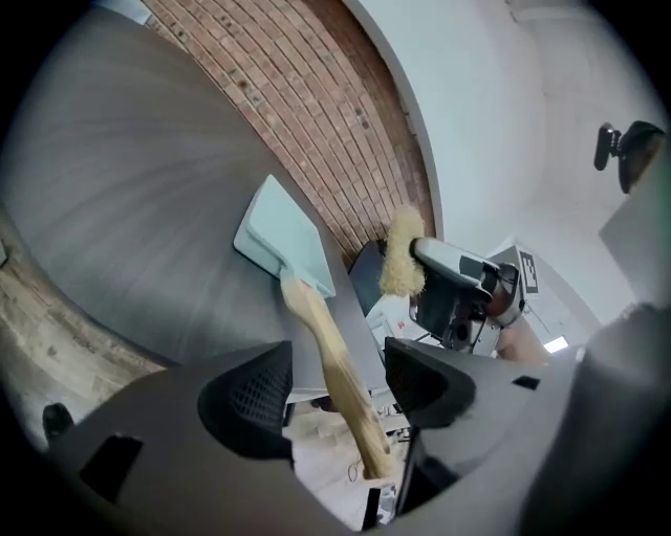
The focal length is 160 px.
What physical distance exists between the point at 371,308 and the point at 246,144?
1.162 metres

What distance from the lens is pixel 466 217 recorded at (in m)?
0.935

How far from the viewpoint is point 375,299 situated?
1156 mm

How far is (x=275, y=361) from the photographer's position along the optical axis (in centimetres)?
6.8

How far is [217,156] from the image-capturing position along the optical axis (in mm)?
178

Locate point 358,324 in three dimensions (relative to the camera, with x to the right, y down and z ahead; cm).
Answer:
(5.3, 15.7, 40.6)

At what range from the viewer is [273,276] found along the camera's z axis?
0.183 meters

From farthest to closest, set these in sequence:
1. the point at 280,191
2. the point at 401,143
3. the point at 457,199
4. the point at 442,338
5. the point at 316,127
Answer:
the point at 457,199 → the point at 401,143 → the point at 316,127 → the point at 280,191 → the point at 442,338

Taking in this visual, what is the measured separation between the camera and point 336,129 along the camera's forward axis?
0.591 meters

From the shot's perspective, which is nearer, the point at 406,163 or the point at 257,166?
the point at 257,166

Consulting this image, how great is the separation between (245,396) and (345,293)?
40.9 centimetres

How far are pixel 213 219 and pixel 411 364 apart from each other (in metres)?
0.194

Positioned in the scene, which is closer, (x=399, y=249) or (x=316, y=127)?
(x=399, y=249)

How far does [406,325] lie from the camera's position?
1453 mm

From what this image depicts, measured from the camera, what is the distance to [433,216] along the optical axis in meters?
1.040

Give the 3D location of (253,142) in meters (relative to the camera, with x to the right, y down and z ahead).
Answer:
(-0.273, -0.395, 0.397)

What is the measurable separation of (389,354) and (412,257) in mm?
100
